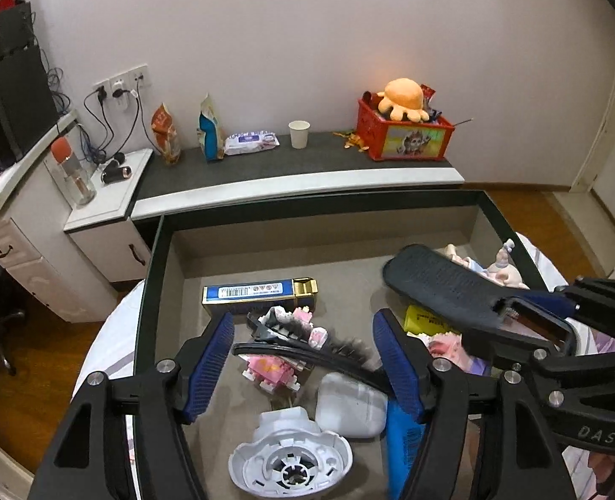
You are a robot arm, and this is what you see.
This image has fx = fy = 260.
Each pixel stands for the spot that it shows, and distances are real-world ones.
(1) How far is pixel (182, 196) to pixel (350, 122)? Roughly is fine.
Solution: The distance is about 71 cm.
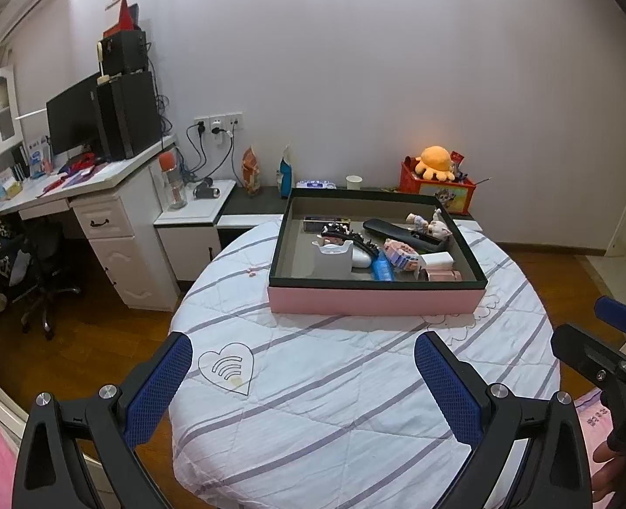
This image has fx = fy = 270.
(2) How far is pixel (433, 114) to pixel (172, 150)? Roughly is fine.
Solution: The distance is about 130 cm.
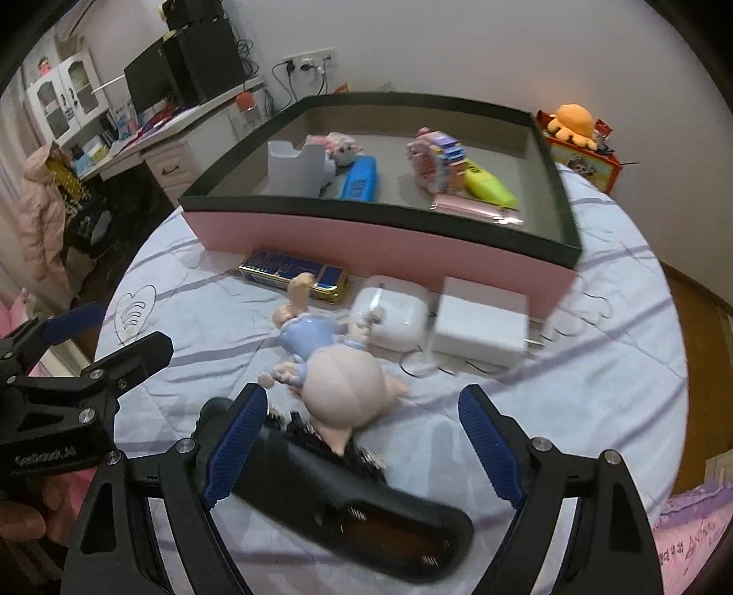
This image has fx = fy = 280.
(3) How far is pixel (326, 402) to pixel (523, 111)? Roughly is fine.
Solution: The distance is about 34 cm.
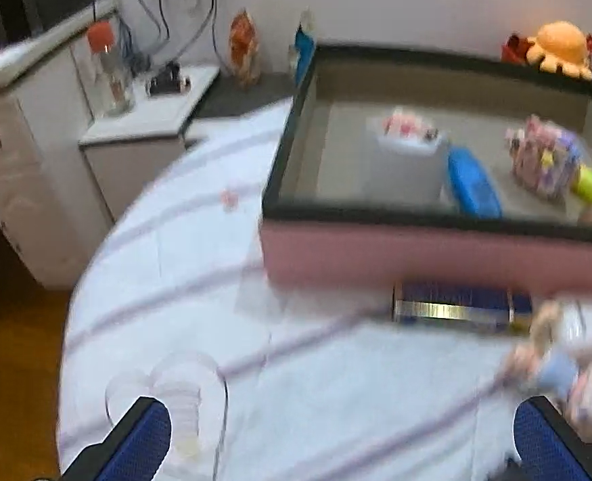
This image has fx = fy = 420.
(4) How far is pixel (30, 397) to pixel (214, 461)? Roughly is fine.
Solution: The distance is about 110 cm.
